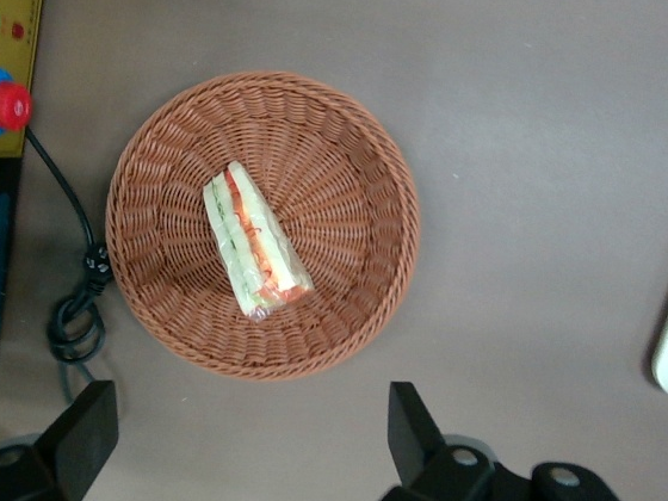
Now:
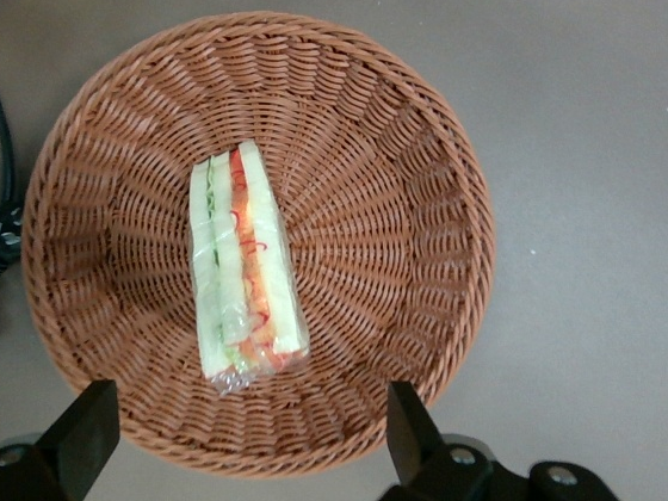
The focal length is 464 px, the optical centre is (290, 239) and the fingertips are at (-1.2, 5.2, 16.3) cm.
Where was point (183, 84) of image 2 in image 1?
[180, 136]
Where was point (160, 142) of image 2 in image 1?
[176, 177]
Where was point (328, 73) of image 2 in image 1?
[272, 101]
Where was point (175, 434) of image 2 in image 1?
[243, 362]
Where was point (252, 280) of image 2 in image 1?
[257, 252]
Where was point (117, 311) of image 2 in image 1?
[182, 295]
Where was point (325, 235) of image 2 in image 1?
[302, 208]
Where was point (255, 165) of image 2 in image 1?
[242, 177]
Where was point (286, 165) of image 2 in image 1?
[263, 168]
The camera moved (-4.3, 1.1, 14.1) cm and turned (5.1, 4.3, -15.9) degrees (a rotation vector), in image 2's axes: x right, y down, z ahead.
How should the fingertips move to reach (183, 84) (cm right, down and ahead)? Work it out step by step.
Match in image 1: (180, 136)
Lens distortion: small
With the camera's turn undone = (180, 136) rotated by (-5.1, -4.3, 15.9) degrees = (172, 146)
Disparity in y = 146 - 84 = 62 px
Pixels from centre = 146 - 239 = -93 px
Depth = (focal length × move down - pixels from centre × move ahead) / disparity = (464 × 1.1 - (-93) × 14.1) / 62 = (510.4 - (-1311.3)) / 62 = 1821.7 / 62 = 29.4 cm
Right of the camera = (x - centre x) × depth / focal length = (183 - 290) × 29.4 / 464 = -6.8 cm
Down from the camera = (y - centre y) × depth / focal length = (84 - 239) × 29.4 / 464 = -9.8 cm
Offset = (right, down, depth) - fingertips = (-6.8, -9.8, 29.4) - (-1.2, 5.2, 16.3) = (-5.6, -15.0, 13.1) cm
Would the fingertips close on that exact spot? no
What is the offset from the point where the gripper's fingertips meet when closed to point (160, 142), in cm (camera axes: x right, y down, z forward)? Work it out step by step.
Match in image 1: (176, 177)
Lens distortion: small
With the camera's turn undone = (176, 177) rotated by (-5.1, -4.3, 15.9) degrees = (156, 183)
Disparity in y = 183 - 142 = 41 px
Pixels from centre = 183 - 239 = -56 px
Depth = (focal length × move down - pixels from centre × move ahead) / disparity = (464 × 1.1 - (-56) × 14.1) / 41 = (510.4 - (-789.6)) / 41 = 1300 / 41 = 31.7 cm
Right of the camera = (x - centre x) × depth / focal length = (160 - 290) × 31.7 / 464 = -8.9 cm
Down from the camera = (y - centre y) × depth / focal length = (142 - 239) × 31.7 / 464 = -6.6 cm
Offset = (right, down, depth) - fingertips = (-8.9, -6.6, 31.7) - (-1.2, 5.2, 16.3) = (-7.7, -11.8, 15.4) cm
Would the fingertips close on that exact spot? no
